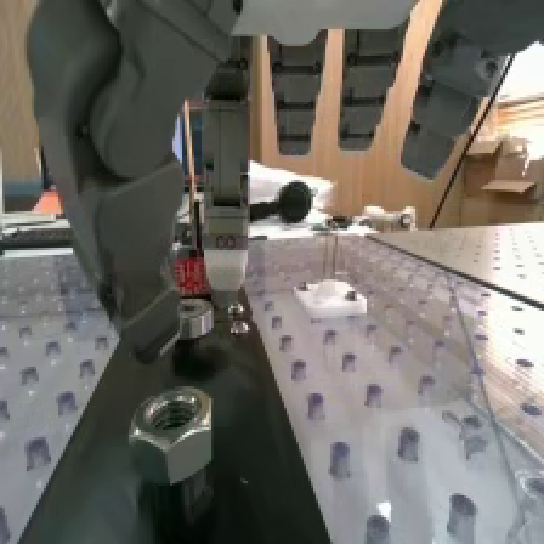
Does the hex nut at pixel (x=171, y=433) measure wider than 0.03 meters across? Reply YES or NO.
NO
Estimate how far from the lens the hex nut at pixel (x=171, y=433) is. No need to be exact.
7 centimeters from the camera.
